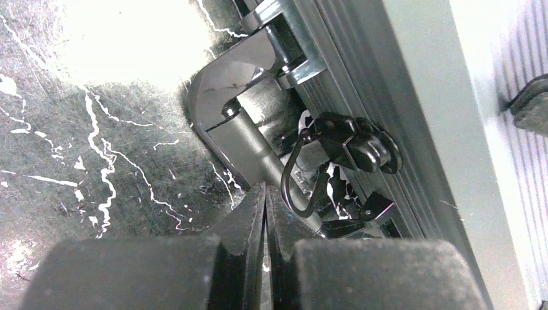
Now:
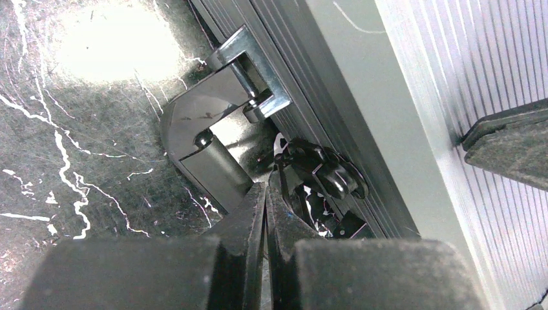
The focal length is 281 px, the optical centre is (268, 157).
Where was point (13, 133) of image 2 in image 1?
[46, 95]
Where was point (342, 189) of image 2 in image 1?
[374, 161]
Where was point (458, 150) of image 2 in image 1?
[505, 115]
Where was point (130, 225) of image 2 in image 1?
[154, 196]
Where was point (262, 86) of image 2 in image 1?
[295, 53]
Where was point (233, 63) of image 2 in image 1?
[268, 26]
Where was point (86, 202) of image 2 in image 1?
[112, 170]
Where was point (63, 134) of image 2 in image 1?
[93, 99]
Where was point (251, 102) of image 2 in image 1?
[284, 68]
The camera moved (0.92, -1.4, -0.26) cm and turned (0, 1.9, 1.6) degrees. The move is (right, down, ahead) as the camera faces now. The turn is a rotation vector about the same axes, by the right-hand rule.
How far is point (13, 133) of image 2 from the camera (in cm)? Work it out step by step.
Same point in image 1: (46, 95)
Lens distortion: small
Corrected for the turn = (46, 95) rotated by (0, -1.9, -1.6) degrees = (29, 100)
Disparity in y = 100 - 133 = -33 px
Pixels from centre = 100 - 157 = -57 px
Depth = (focal length · move down - pixels from centre · move ahead) / disparity = (281 · (-1.4) - (-57) · (-0.26)) / (-33) = (-393.4 - 14.82) / (-33) = -408.22 / (-33) = 12.4 cm
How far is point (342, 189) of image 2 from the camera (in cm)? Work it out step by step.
Same point in image 1: (374, 161)
Lens distortion: small
Corrected for the turn = (374, 161) rotated by (0, -1.9, -1.6) degrees = (364, 158)
Disparity in y = 158 - 189 = -31 px
Pixels from centre = 158 - 157 = 1 px
Depth = (focal length · move down - pixels from centre · move ahead) / disparity = (281 · (-1.4) - 1 · (-0.26)) / (-31) = (-393.4 - (-0.26)) / (-31) = -393.14 / (-31) = 12.7 cm
